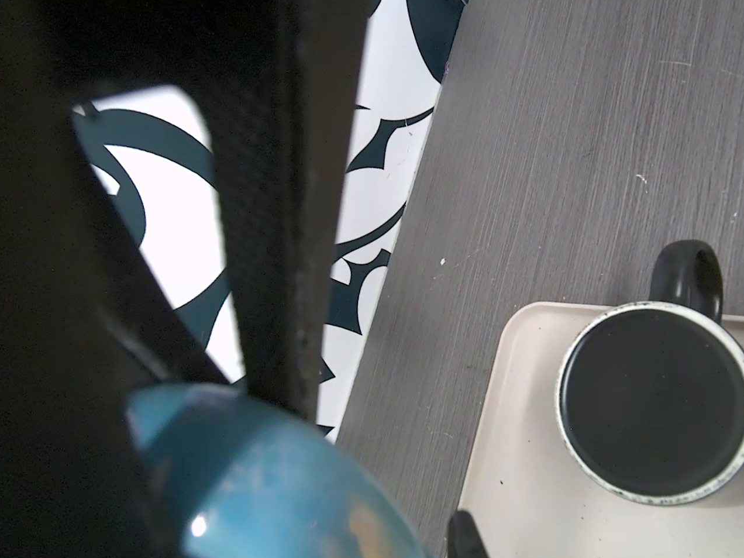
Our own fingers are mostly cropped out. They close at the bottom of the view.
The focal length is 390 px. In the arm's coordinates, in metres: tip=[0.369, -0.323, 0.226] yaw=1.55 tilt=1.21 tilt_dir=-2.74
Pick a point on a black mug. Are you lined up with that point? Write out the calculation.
Black mug: at (658, 395)
Going straight down, the gripper lands at: (700, 553)
Offset right in the image ≈ 0.031 m, ignoring height (the point only appears left of the landing spot because of the viewpoint)
Offset up in the image ≈ 0.052 m
Image right, in the arm's axes = (cos(yaw), sin(yaw)) = (cos(1.55), sin(1.55)) = (0.021, 1.000)
Image up, in the arm's axes = (-sin(yaw), cos(yaw)) = (-1.000, 0.021)
Move = offset right * image right + offset up * image up = 0.031 * (0.021, 1.000) + 0.052 * (-1.000, 0.021) = (-0.051, 0.032) m
Goal = tip + move = (0.369, -0.323) + (-0.051, 0.032) = (0.318, -0.291) m
Distance to move = sqrt((-0.051)^2 + 0.032^2) = 0.060 m
Lined up (within 0.02 m)? 0.060 >= 0.02, so no
